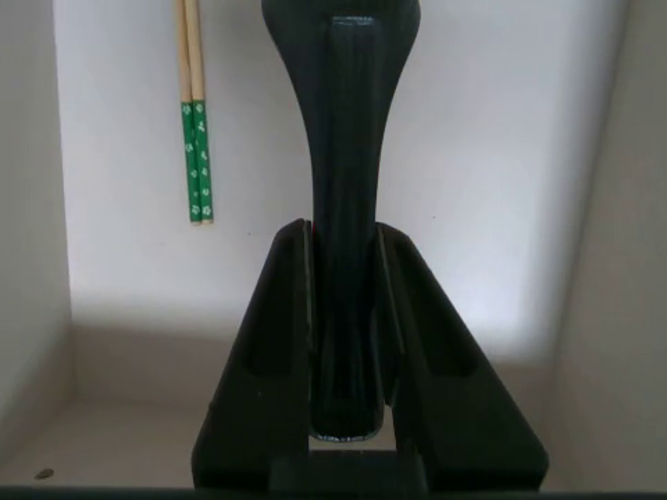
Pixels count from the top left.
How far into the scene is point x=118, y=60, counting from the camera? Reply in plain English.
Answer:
27.9 cm or so.
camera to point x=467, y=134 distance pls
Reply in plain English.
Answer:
It's about 28.1 cm away.
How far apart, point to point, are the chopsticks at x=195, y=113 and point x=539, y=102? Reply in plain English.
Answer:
My estimate is 20.9 cm.
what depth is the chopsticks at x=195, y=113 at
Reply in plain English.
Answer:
Roughly 28.3 cm.
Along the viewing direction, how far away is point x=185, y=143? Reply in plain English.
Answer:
I'd estimate 28.5 cm.
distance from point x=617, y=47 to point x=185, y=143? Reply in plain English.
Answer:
Somewhere around 25.4 cm.
